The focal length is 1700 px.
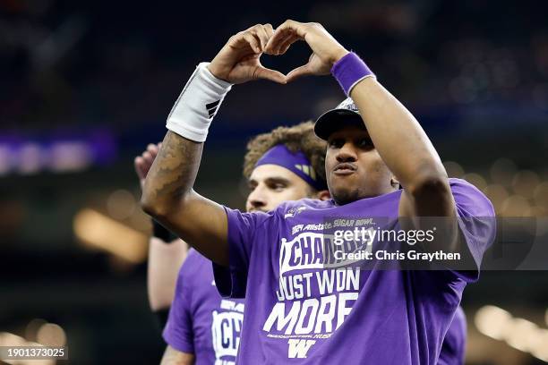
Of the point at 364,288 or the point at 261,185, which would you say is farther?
the point at 261,185

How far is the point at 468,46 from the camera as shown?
102 feet

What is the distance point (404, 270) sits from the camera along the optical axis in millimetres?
5008

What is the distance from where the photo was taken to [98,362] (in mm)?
34531

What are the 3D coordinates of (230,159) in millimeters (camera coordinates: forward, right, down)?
(30984, -792, -417)

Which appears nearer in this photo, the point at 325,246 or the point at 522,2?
the point at 325,246

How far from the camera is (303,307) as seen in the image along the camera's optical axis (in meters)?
5.20

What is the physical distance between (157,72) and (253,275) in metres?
27.2

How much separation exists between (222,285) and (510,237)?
98cm

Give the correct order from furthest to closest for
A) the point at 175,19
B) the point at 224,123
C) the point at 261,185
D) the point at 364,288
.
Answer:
1. the point at 175,19
2. the point at 224,123
3. the point at 261,185
4. the point at 364,288

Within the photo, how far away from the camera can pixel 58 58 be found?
32906 millimetres

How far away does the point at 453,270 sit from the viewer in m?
4.83

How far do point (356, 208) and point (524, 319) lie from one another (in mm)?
30266

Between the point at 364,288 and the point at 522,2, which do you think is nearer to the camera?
the point at 364,288

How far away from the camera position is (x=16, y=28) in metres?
33.4

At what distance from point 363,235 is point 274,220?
0.59 m

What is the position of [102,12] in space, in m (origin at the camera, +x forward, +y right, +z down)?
(35.50, -3.59, -3.57)

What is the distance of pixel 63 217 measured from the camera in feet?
122

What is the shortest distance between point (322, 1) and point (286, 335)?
95.2ft

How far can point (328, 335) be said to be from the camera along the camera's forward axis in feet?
16.4

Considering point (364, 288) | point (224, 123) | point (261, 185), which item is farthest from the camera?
point (224, 123)

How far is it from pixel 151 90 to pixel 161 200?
86.2ft

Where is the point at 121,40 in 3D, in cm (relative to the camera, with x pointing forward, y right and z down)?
(3412, -307, -285)
